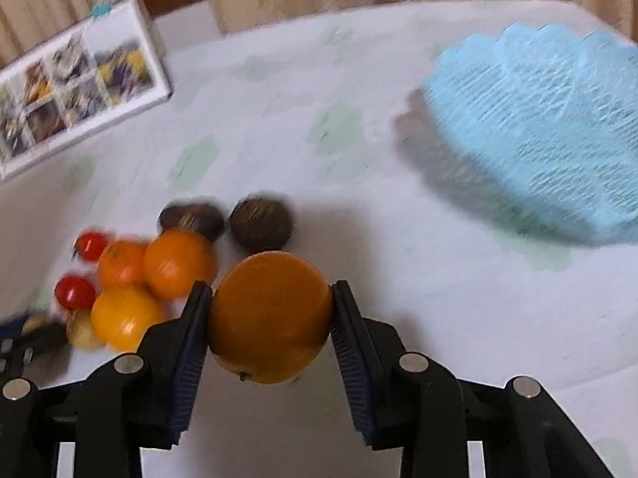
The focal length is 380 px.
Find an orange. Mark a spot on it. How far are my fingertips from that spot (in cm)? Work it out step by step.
Where the fingertips would meet: pixel (271, 302), depth ≈ 12.9 cm
Orange: pixel (270, 315), depth ≈ 10.2 cm
Forward = object depth − fingertip depth = 10.2 − 12.9 = -2.7 cm
Right of the fingertips ≈ -0.1 cm
Down from the fingertips ≈ -0.4 cm
Straight-line distance = √(forward² + right² + down²) = √((-2.7)² + (-0.1)² + (-0.4)²) = 2.7 cm
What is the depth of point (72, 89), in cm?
44.2
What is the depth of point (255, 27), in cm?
72.6
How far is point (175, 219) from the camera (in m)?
0.227
